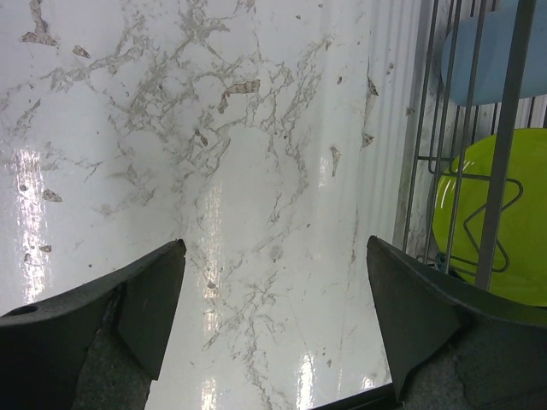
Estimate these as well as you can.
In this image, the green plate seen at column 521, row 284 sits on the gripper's right.
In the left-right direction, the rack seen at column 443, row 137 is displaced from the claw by 16.1 cm to the right.
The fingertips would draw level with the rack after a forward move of 17.5 cm.
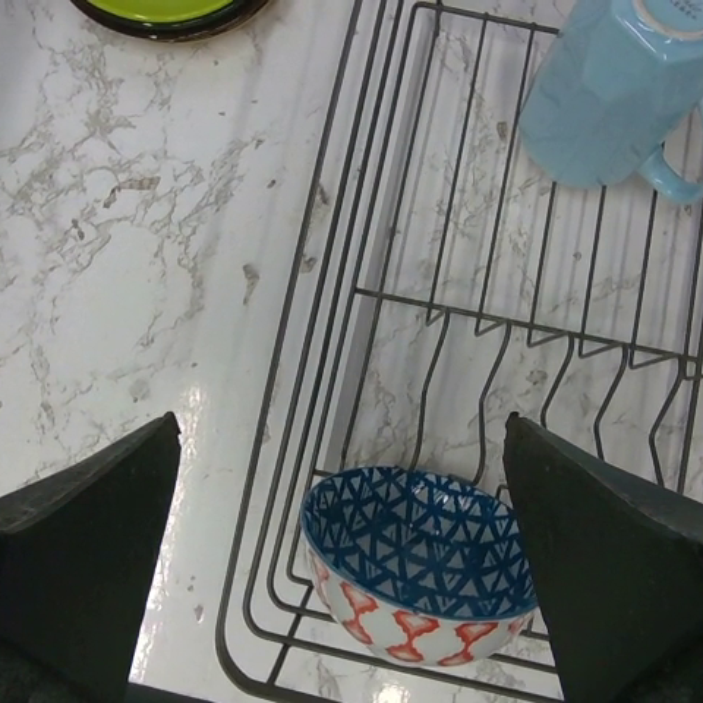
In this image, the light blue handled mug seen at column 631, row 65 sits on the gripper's right.
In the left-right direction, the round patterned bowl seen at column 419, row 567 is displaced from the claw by 4.1 cm to the right.
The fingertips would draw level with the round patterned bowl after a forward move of 3.0 cm.
